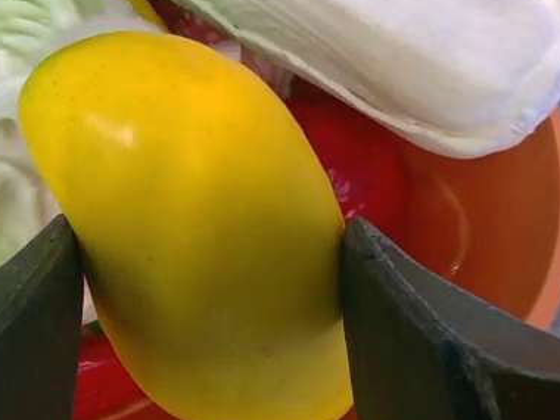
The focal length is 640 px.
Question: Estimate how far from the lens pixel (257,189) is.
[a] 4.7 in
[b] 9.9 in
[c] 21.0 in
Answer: [a] 4.7 in

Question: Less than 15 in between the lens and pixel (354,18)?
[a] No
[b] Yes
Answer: [b] Yes

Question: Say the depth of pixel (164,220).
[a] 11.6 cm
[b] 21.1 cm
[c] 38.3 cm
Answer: [a] 11.6 cm

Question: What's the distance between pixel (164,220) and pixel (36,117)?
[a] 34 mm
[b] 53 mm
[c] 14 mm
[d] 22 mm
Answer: [a] 34 mm

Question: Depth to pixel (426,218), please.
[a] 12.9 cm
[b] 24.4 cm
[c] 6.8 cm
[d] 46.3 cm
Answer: [b] 24.4 cm

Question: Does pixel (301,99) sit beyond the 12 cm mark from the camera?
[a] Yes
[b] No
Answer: [a] Yes

